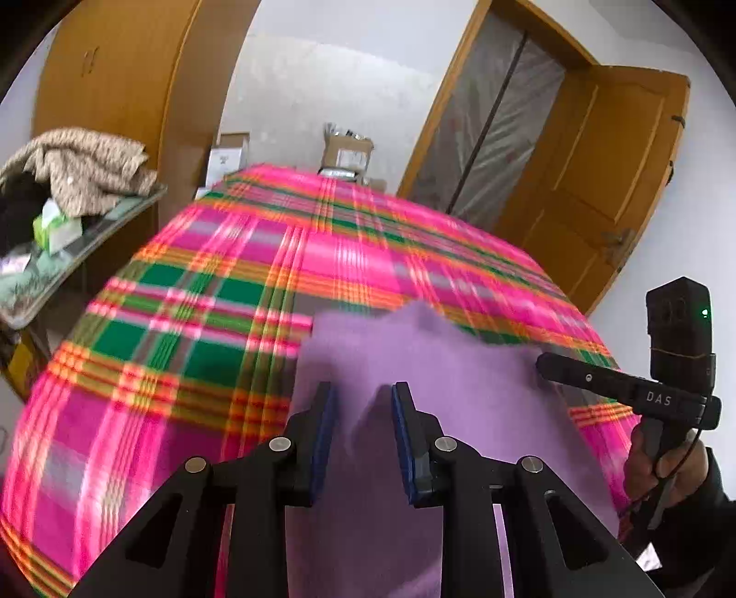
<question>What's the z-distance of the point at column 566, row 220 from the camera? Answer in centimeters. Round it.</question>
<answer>approximately 114cm</answer>
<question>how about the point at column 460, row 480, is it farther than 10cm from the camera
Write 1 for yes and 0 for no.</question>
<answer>0</answer>
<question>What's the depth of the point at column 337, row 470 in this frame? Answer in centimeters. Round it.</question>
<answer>approximately 11cm</answer>
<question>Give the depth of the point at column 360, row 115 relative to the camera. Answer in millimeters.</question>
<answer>approximately 1072mm</answer>
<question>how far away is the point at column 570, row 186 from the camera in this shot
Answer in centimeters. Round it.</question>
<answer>approximately 111cm</answer>
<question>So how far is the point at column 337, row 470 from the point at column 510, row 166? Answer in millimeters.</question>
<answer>approximately 2018mm</answer>
